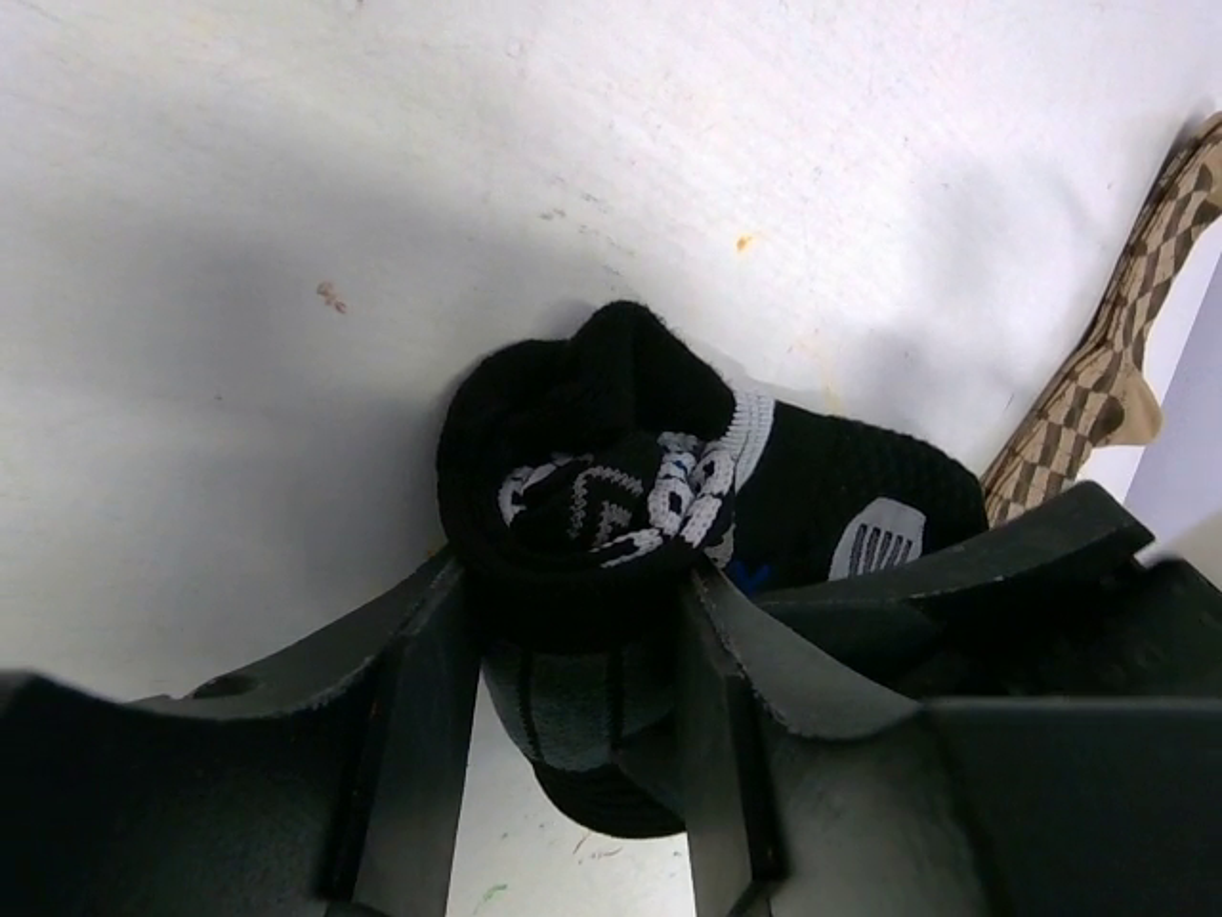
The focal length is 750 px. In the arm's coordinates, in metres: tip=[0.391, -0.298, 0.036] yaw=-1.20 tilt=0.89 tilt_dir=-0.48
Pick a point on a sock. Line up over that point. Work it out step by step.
Sock: pixel (604, 463)
Spot straight below the gripper: (506, 514)
Offset right in the image ≈ -0.002 m
Offset up in the image ≈ 0.022 m
Image right, in the arm's axes = (cos(yaw), sin(yaw)) = (cos(-1.20), sin(-1.20)) = (0.362, -0.932)
Image up, in the arm's axes = (-sin(yaw), cos(yaw)) = (0.932, 0.362)
Move = offset right * image right + offset up * image up = -0.002 * (0.362, -0.932) + 0.022 * (0.932, 0.362) = (0.020, 0.010) m
Goal = tip + move = (0.391, -0.298) + (0.020, 0.010) = (0.411, -0.288) m
Length of the move = sqrt(0.020^2 + 0.010^2) = 0.022 m
Lined up already (within 0.02 m)? 0.022 >= 0.02, so no
